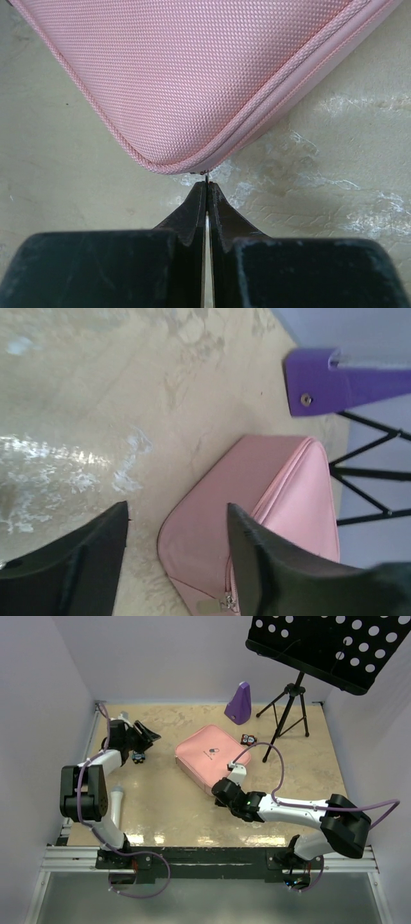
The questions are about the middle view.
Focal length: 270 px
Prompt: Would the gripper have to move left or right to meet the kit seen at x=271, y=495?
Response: right

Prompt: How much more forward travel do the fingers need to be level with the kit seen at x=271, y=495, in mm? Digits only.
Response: 60

